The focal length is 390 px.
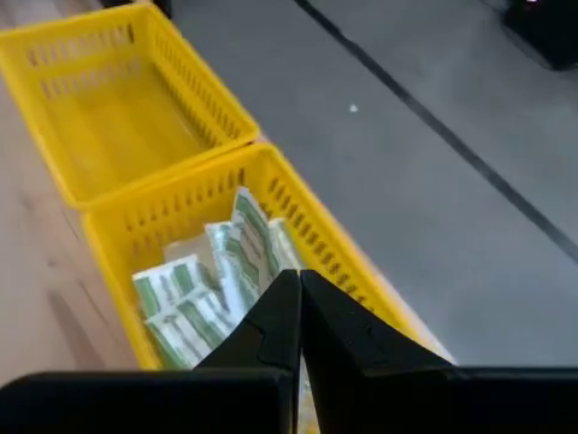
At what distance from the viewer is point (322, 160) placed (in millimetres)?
1489

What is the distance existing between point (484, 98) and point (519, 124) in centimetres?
19.9

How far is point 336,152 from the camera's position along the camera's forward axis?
1.527m

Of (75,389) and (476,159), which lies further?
(476,159)

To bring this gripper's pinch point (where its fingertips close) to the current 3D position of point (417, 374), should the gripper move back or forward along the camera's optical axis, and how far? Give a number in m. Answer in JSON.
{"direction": "back", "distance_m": 0.068}

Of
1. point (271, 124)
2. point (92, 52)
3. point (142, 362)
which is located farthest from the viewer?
point (271, 124)

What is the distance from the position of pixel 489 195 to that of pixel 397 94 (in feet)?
1.953

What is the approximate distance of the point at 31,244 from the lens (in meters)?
0.229

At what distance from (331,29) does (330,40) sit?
10.4cm

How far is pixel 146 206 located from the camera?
20.4cm

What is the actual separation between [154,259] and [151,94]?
0.487 feet

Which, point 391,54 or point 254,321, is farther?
point 391,54

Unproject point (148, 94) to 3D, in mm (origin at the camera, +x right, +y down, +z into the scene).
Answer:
(-114, -99, 308)

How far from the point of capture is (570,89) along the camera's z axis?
207.6 cm

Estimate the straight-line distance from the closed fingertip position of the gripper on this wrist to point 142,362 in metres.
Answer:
0.093

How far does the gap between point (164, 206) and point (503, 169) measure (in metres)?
1.753

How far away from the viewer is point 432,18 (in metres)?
2.196

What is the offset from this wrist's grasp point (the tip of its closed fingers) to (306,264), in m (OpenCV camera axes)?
(0.006, 0.009, 0.119)

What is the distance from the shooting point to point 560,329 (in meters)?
1.311

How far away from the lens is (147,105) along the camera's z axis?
303mm

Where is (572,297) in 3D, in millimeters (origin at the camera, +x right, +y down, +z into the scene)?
(974, 276, 1393)

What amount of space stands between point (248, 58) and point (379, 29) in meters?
0.765

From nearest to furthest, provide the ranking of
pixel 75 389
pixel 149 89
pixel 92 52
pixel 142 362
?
pixel 75 389
pixel 142 362
pixel 92 52
pixel 149 89

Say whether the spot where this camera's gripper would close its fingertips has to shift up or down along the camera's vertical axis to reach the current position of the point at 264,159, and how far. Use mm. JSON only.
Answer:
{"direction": "up", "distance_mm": 53}

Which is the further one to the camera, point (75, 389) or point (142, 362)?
point (142, 362)

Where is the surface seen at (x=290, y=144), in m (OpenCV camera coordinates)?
(0.005, -0.281, 1.505)

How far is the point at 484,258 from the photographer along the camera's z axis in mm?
1399
